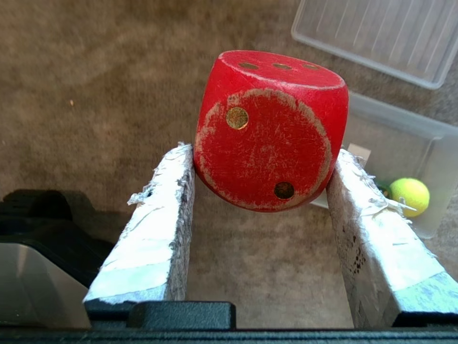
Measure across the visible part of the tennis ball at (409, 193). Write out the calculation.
True size ≈ 6.3 cm
Edges: (399, 179), (423, 212)
Size in the image = √((423 - 399)² + (212 - 179)²) = 41 px
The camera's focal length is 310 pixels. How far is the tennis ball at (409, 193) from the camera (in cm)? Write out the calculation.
Distance from the camera = focal length · true size / size in the image = 310 · 6.3 / 41 = 47.6 cm
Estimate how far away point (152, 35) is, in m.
0.513
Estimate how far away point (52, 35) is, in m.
0.516
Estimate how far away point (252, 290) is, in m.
0.589
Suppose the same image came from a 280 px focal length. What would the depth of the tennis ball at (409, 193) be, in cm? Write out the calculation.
Distance from the camera = focal length · true size / size in the image = 280 · 6.3 / 41 = 43.0 cm
